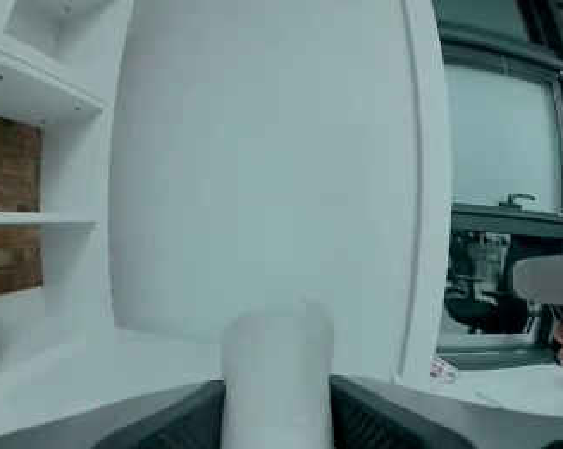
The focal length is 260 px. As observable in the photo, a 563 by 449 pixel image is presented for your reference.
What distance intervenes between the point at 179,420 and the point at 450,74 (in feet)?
4.764

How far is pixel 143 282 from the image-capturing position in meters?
0.792

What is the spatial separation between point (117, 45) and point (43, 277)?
578mm

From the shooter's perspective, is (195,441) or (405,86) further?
(405,86)

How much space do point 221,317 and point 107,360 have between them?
17.11 inches

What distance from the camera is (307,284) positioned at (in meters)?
0.732

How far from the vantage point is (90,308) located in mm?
471

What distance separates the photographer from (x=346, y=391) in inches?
3.05

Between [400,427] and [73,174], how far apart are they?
2.195 ft

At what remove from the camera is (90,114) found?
46.9 cm

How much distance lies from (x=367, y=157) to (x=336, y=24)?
450 millimetres

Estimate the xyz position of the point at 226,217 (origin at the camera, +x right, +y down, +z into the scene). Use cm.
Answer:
(-16.3, -2.2, 76.2)

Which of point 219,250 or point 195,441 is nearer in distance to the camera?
point 195,441

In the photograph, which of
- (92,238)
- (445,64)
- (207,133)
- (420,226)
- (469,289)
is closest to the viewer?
(92,238)

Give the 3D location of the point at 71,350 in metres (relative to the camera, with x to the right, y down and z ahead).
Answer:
(-0.378, 0.216, 0.350)

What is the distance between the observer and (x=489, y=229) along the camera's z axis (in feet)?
2.697

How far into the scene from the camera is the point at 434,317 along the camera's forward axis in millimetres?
673

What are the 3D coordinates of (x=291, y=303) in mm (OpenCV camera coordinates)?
(32, 231, 736)

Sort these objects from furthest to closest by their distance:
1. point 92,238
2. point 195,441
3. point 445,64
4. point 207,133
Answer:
point 445,64 > point 207,133 > point 92,238 > point 195,441

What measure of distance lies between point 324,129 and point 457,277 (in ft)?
3.305

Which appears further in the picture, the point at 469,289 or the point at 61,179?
the point at 469,289

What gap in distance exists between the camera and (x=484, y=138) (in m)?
0.995

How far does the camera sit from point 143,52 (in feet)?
2.643
